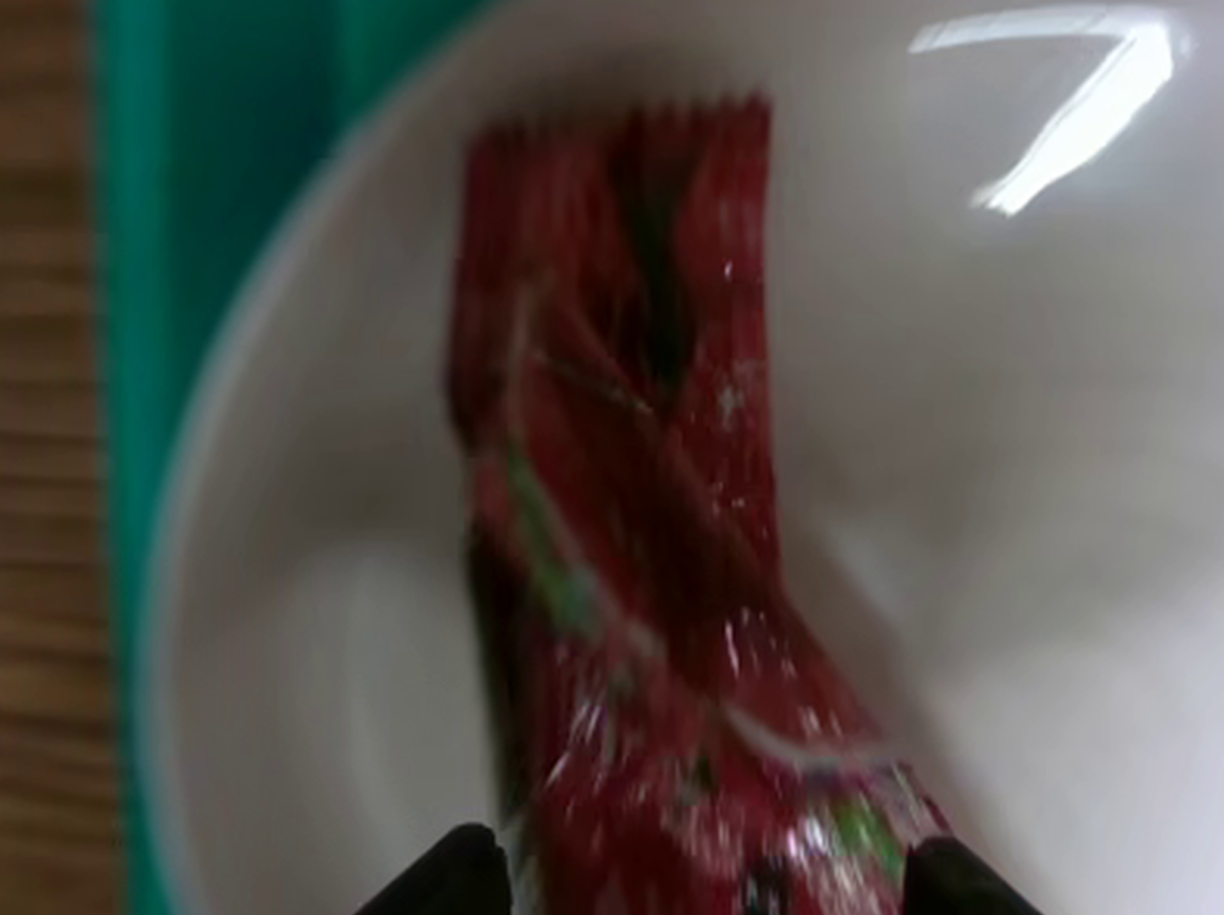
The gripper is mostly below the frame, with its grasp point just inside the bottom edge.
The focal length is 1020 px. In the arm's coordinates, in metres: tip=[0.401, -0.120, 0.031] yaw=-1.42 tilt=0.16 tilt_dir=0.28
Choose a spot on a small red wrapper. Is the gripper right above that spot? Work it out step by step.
Small red wrapper: at (724, 810)
Spot straight below the gripper: (703, 820)
Offset right in the image ≈ 0.002 m
Offset up in the image ≈ 0.002 m
Image right, in the arm's axes = (cos(yaw), sin(yaw)) = (cos(-1.42), sin(-1.42)) = (0.150, -0.989)
Image up, in the arm's axes = (-sin(yaw), cos(yaw)) = (0.989, 0.150)
Move = offset right × image right + offset up × image up = 0.002 × (0.150, -0.989) + 0.002 × (0.989, 0.150) = (0.002, -0.002) m
Target = tip + move = (0.401, -0.120) + (0.002, -0.002) = (0.403, -0.122) m
Length of the move = √(0.002² + (-0.002)²) = 0.003 m
Lined up (within 0.02 m)? 0.003 < 0.02, so yes
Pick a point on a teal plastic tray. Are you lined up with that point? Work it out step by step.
Teal plastic tray: at (253, 51)
Spot straight below the gripper: (703, 820)
Offset right in the image ≈ -0.045 m
Offset up in the image ≈ 0.076 m
Image right, in the arm's axes = (cos(yaw), sin(yaw)) = (cos(-1.42), sin(-1.42)) = (0.150, -0.989)
Image up, in the arm's axes = (-sin(yaw), cos(yaw)) = (0.989, 0.150)
Move = offset right × image right + offset up × image up = -0.045 × (0.150, -0.989) + 0.076 × (0.989, 0.150) = (0.068, 0.056) m
Target = tip + move = (0.401, -0.120) + (0.068, 0.056) = (0.469, -0.064) m
Length of the move = √(0.068² + 0.056²) = 0.088 m
Lined up (within 0.02 m)? 0.088 ≥ 0.02, so no
